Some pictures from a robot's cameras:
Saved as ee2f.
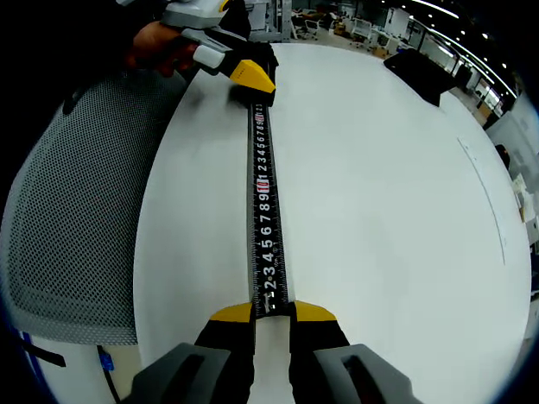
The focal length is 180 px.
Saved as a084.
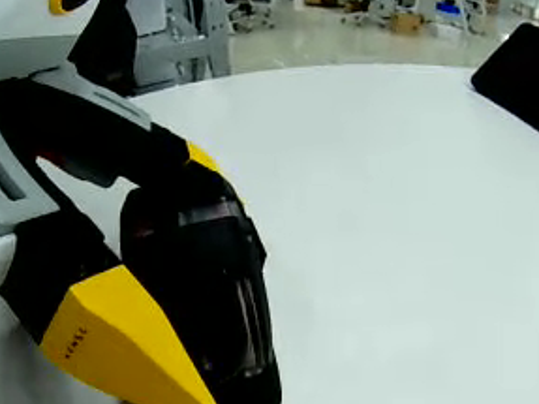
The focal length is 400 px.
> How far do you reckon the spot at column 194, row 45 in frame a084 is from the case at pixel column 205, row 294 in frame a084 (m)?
0.952
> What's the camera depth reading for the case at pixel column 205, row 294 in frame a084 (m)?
0.113
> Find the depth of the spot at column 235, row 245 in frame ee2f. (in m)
0.143
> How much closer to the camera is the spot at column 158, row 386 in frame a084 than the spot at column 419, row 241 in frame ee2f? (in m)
0.048
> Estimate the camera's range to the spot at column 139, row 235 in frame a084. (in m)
0.122
